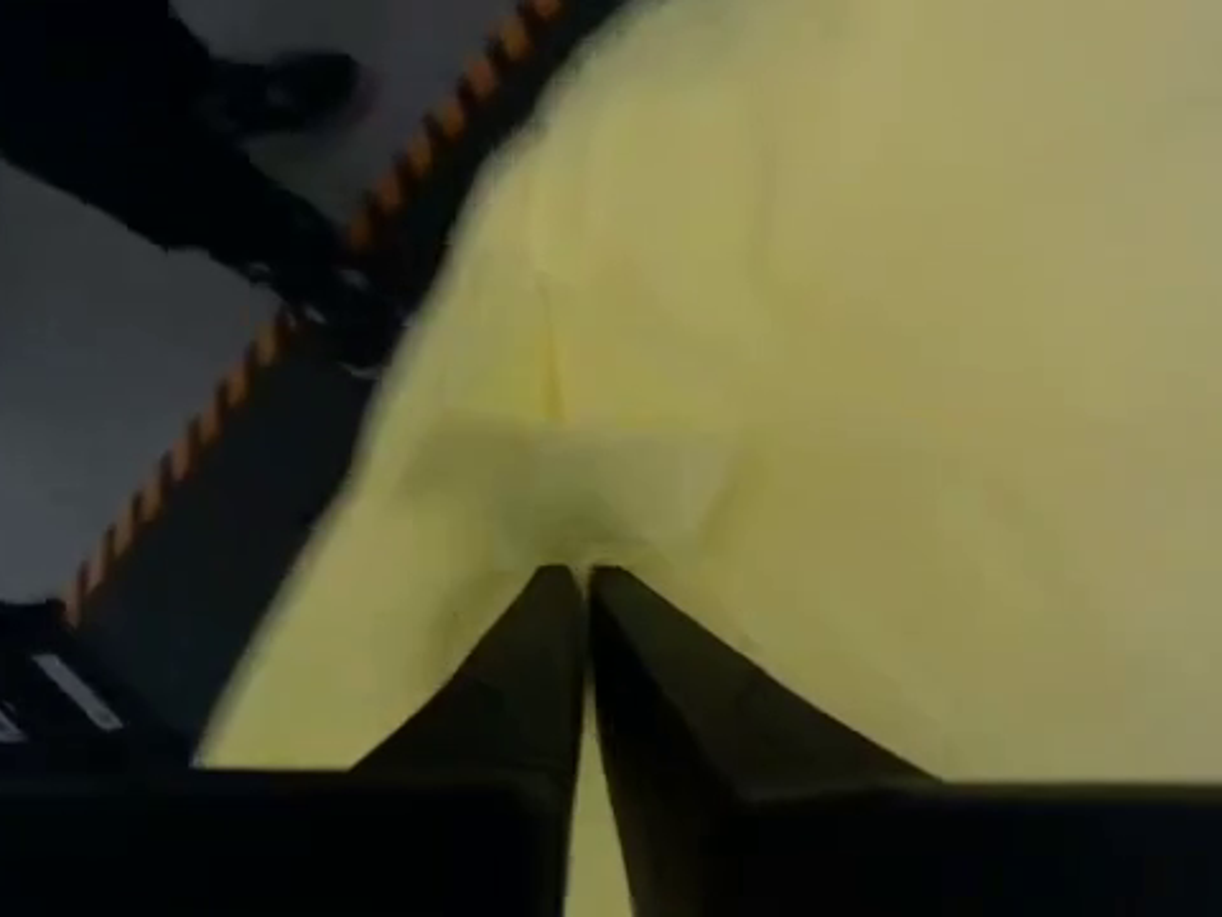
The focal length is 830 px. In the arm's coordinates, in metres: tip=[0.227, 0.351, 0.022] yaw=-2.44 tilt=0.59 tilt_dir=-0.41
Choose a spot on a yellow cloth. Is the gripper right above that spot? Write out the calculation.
Yellow cloth: pixel (854, 360)
Spot straight below the gripper: (611, 601)
Gap right in the image ≈ 0.040 m
Gap up in the image ≈ 0.038 m
Image right, in the arm's axes = (cos(yaw), sin(yaw)) = (cos(-2.44), sin(-2.44)) = (-0.764, -0.645)
Image up, in the arm's axes = (-sin(yaw), cos(yaw)) = (0.645, -0.764)
Move = gap right × image right + gap up × image up = 0.040 × (-0.764, -0.645) + 0.038 × (0.645, -0.764) = (-0.006, -0.055) m
Target = tip + move = (0.227, 0.351) + (-0.006, -0.055) = (0.221, 0.296) m
Distance to move = √((-0.006)² + (-0.055)²) = 0.055 m
Lined up (within 0.02 m)? 0.055 ≥ 0.02, so no
